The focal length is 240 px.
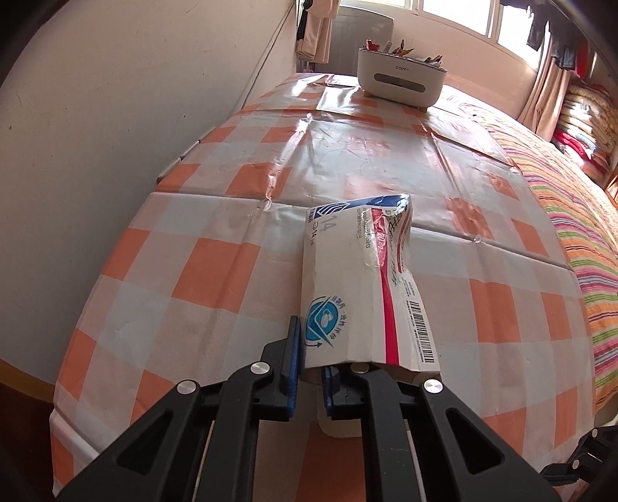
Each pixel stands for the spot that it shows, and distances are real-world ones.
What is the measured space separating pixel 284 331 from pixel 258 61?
3.079ft

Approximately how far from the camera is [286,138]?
0.281m

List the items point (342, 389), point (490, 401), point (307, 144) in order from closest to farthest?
point (342, 389) < point (490, 401) < point (307, 144)

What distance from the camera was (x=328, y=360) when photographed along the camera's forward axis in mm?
87

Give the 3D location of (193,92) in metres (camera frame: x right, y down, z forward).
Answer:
(-0.279, -0.412, 0.413)

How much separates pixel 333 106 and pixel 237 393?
44.9 centimetres

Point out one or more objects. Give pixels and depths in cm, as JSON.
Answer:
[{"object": "flattened carton", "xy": [359, 285], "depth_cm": 10.3}]

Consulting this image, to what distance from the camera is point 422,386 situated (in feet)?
0.215

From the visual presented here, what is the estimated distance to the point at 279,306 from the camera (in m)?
0.149

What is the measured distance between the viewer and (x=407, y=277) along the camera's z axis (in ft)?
0.400

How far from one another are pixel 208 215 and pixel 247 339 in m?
0.117

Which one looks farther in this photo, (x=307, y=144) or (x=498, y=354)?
(x=307, y=144)

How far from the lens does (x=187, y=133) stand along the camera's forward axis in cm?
45.8

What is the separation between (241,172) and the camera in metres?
0.232

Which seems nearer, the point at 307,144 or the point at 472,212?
the point at 472,212

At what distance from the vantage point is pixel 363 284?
10.3 centimetres

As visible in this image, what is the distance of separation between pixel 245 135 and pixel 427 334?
1.042 feet

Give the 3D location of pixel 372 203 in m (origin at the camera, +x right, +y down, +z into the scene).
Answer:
(0.040, -0.037, 0.144)
